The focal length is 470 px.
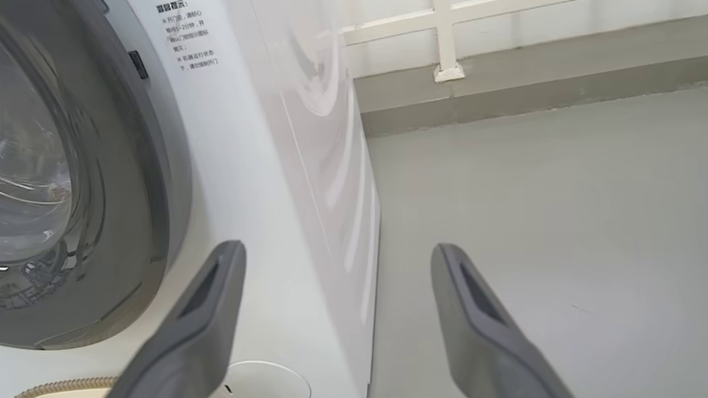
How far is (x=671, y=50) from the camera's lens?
967 millimetres

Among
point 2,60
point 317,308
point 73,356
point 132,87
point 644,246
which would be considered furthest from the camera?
point 644,246

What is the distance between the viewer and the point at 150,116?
294 millimetres

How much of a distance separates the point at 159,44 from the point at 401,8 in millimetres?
845

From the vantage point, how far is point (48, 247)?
39.9 centimetres

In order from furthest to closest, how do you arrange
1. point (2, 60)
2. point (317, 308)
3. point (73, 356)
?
point (73, 356) → point (317, 308) → point (2, 60)

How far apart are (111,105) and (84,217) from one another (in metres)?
0.12

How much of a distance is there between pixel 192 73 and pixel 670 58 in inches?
38.91

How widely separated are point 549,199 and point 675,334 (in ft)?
0.93

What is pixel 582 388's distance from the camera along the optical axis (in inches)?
20.22

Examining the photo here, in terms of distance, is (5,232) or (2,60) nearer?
(2,60)

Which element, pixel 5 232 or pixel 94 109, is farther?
pixel 5 232

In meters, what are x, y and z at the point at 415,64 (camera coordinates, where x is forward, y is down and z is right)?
(1.136, -0.327, 0.149)

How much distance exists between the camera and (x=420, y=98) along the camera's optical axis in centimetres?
102.1

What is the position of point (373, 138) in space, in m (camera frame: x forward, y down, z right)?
(1.074, -0.139, 0.044)

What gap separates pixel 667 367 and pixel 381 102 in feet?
2.33

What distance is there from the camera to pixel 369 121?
3.377 ft

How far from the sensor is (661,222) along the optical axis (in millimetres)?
685

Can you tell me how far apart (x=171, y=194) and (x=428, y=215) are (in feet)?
1.78

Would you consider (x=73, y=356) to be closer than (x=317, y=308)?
No

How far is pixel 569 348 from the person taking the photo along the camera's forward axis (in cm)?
55.7

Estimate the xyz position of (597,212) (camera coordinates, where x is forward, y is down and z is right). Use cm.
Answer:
(73.0, 2.0, 36.6)

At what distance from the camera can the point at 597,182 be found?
787 millimetres
